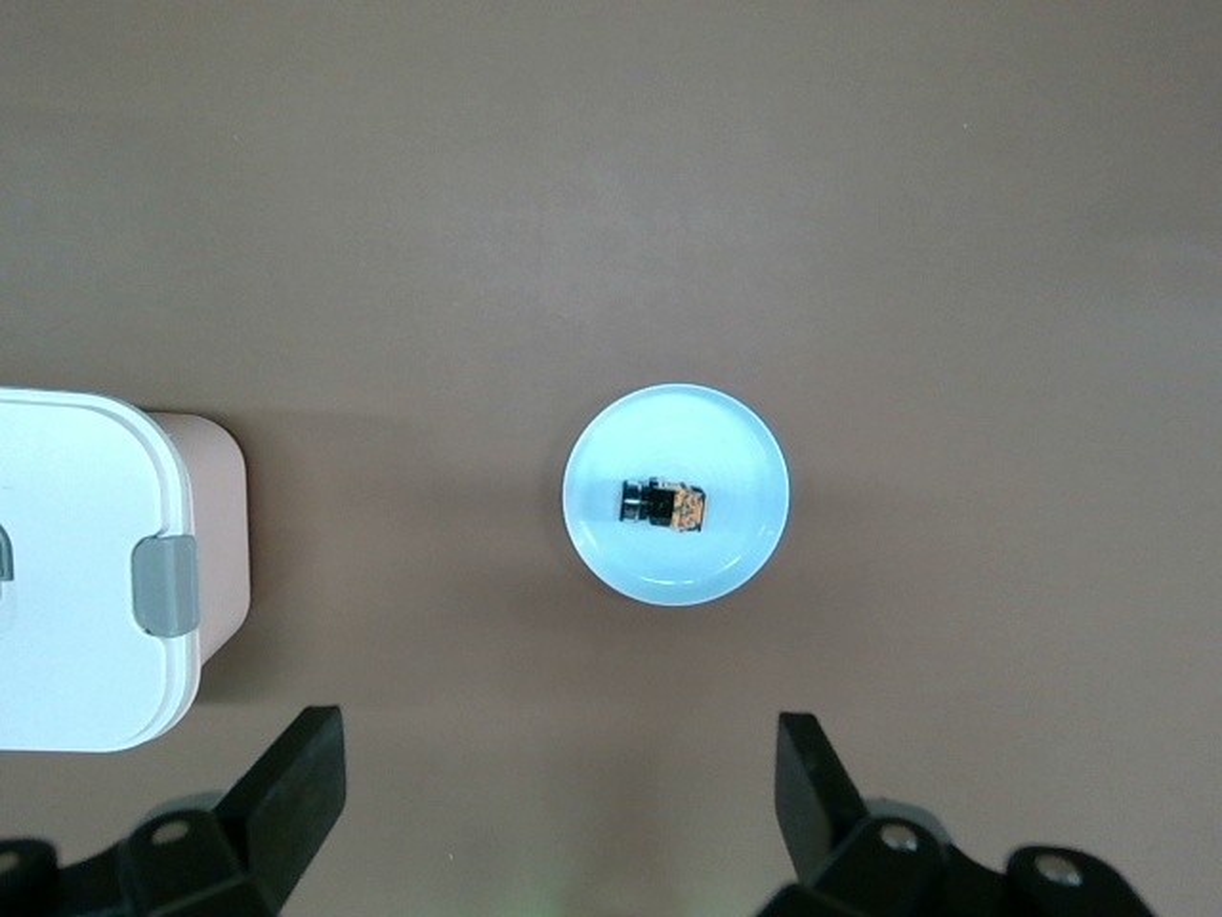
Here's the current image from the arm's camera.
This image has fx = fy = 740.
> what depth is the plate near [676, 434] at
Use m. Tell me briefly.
From the viewpoint of this photo, the plate near [676, 434] is 0.612 meters away.
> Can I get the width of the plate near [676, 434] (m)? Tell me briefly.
The physical width of the plate near [676, 434] comes out to 0.182 meters.
